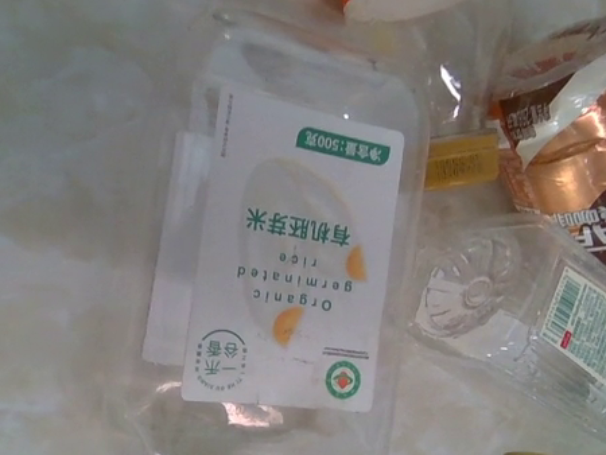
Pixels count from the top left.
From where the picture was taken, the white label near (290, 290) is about 15.3cm away.
